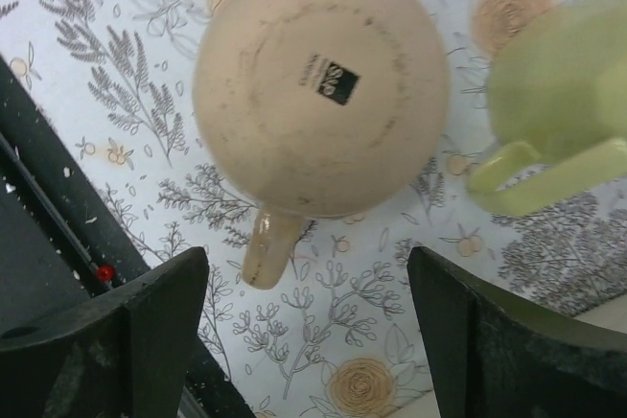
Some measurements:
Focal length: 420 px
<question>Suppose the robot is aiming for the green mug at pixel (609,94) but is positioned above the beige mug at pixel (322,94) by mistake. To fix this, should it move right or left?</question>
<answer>right</answer>
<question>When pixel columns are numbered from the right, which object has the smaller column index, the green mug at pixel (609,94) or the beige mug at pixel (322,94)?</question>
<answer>the green mug</answer>
